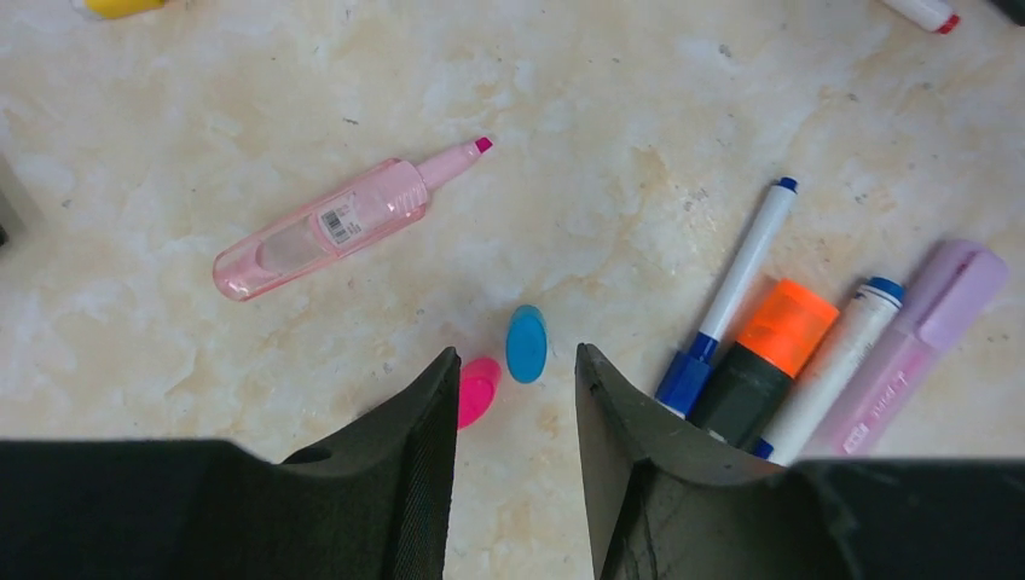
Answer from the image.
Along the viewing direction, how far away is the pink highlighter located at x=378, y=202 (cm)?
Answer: Approx. 20.7 cm.
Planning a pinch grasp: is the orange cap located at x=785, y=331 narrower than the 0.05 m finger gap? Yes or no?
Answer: Yes.
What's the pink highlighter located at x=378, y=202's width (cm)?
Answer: Approx. 2.5 cm.
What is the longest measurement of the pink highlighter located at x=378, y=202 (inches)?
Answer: Approx. 4.6 in.
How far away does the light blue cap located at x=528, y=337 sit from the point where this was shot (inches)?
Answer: Approx. 7.6 in.
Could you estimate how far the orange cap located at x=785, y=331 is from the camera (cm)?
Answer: Approx. 20.3 cm.
